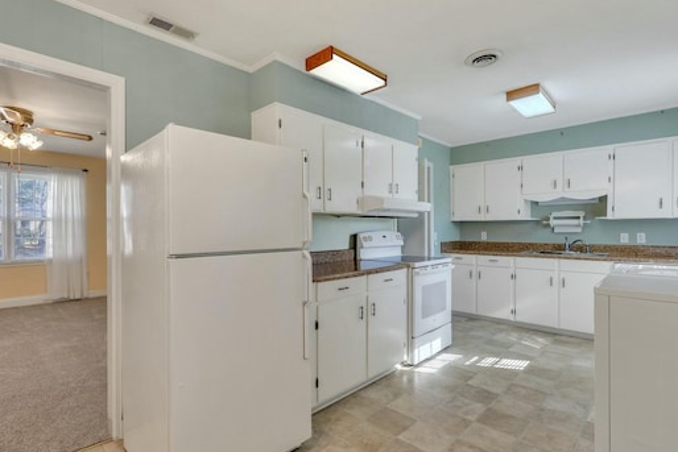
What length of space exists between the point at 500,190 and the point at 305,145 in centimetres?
340

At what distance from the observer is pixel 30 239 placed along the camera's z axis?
5.50 m

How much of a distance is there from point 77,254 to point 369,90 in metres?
5.82

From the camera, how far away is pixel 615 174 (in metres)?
4.29

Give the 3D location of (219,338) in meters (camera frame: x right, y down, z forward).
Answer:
(-0.56, 0.52, 1.58)

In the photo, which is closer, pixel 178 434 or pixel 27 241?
pixel 178 434

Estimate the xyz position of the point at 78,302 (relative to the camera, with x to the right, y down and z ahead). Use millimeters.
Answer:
(-4426, 1299, 5637)

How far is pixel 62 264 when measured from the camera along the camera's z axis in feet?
18.6

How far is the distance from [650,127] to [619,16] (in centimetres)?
254

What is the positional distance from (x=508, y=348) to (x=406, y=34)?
3.21 m

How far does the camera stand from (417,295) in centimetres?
329

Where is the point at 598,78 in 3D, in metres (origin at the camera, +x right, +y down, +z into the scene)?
(2.25, -1.29, 3.24)

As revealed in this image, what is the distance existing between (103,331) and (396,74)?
14.5 ft

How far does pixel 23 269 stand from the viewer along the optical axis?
5.36 meters

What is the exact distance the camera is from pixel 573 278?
4.20 m

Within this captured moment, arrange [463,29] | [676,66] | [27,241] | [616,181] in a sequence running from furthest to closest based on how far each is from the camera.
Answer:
[27,241]
[616,181]
[676,66]
[463,29]

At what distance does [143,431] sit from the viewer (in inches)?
65.4

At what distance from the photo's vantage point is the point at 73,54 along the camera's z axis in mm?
1895

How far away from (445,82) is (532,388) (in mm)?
2669

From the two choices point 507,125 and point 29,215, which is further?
point 29,215

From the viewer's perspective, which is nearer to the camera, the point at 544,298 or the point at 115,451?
the point at 115,451

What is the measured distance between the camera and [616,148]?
429 cm

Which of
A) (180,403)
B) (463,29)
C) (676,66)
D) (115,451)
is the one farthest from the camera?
(676,66)
